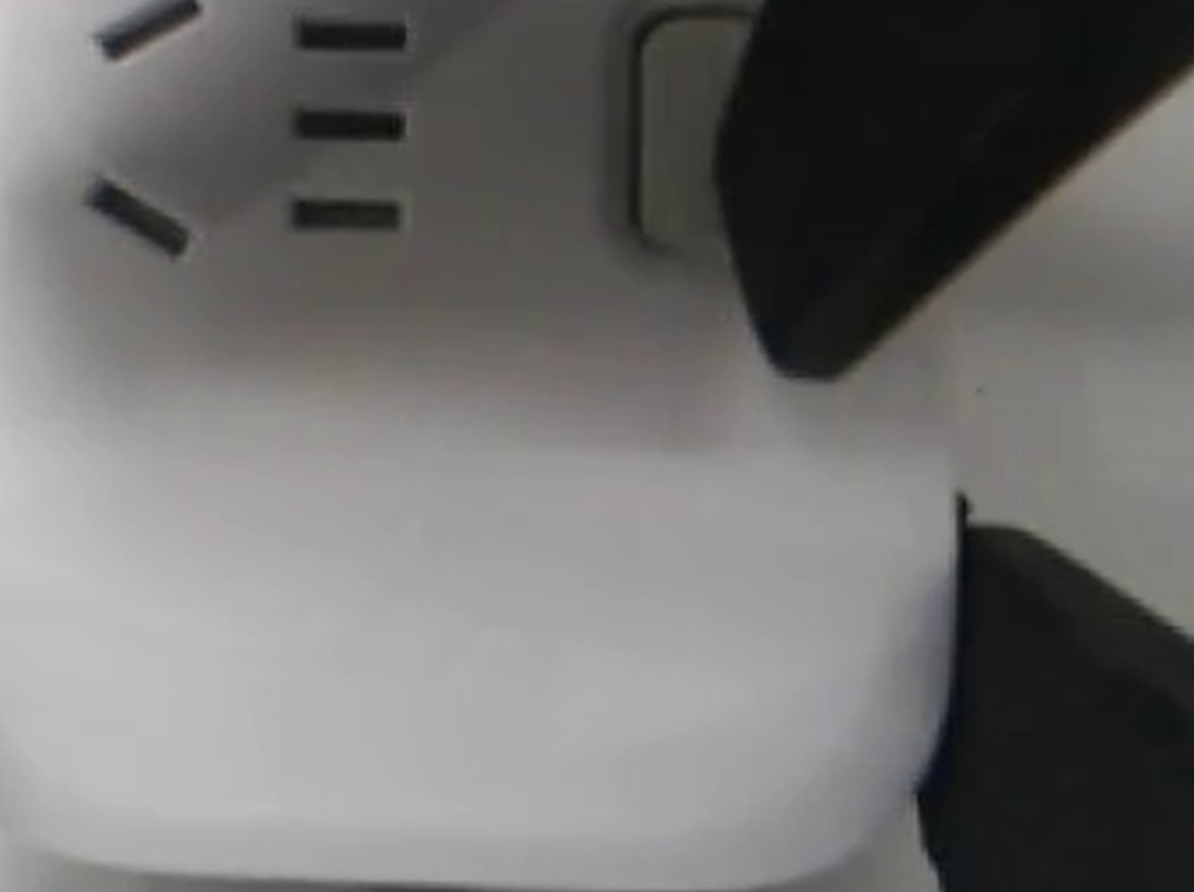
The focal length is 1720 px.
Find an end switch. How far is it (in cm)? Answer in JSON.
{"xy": [667, 131], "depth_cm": 11.4}
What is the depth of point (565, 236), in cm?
11.3
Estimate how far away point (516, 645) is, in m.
0.11
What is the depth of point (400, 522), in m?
0.11
